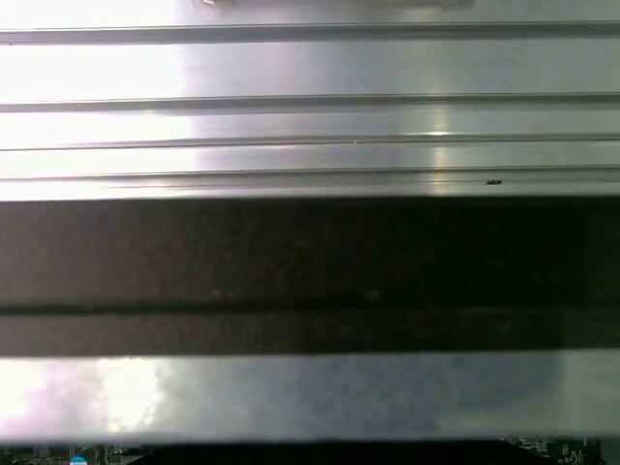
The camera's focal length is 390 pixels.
point column 467, row 124 depth (from camera):
20.9 cm.
point column 472, row 97 depth estimate:
20.7 cm.
point column 218, row 134 camera depth:
20.8 cm.
viewer distance to point column 303, row 62:
20.7 cm.
camera range to point column 532, row 158:
20.9 cm.
point column 596, row 19 depth value:
20.8 cm.
